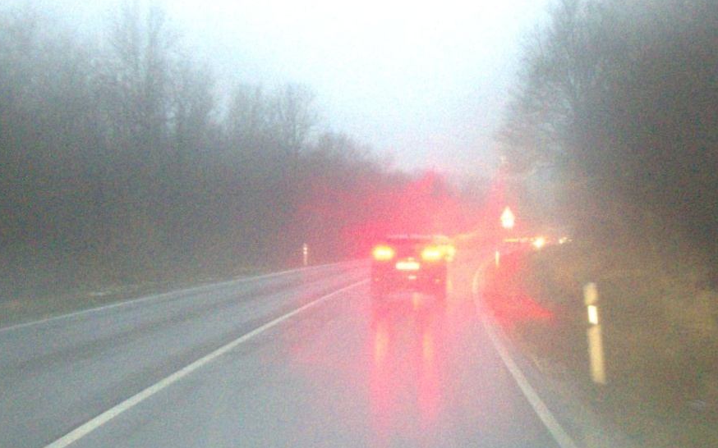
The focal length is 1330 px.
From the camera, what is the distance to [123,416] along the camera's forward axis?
37.1 ft

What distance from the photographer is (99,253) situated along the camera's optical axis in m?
53.0

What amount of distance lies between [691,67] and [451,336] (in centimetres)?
796

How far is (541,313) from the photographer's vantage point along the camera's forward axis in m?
14.6

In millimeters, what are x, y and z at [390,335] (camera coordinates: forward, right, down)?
(29779, 707, 2376)

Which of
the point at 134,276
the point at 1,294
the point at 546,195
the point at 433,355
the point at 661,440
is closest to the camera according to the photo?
the point at 661,440

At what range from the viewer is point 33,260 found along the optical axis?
1674 inches

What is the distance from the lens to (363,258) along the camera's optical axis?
29.7 meters

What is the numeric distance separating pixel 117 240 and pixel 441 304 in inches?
1022

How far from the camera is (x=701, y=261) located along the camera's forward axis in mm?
28009

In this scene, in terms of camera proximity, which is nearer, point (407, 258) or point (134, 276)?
point (407, 258)

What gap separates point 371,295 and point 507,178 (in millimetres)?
49065

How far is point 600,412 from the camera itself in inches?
473

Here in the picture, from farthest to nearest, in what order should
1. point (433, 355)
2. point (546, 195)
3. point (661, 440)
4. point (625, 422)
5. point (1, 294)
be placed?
point (546, 195), point (1, 294), point (433, 355), point (625, 422), point (661, 440)

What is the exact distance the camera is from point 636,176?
35672mm

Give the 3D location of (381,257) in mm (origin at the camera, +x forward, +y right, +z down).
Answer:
(29828, 518, 720)

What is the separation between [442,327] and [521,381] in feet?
50.3

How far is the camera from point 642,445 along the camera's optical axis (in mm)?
10229

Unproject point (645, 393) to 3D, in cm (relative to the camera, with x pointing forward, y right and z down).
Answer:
(1388, 302, 170)

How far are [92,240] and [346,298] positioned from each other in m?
25.8

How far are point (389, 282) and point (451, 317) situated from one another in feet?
5.19

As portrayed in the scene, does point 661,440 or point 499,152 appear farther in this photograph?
point 499,152

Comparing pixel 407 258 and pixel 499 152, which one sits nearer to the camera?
pixel 407 258
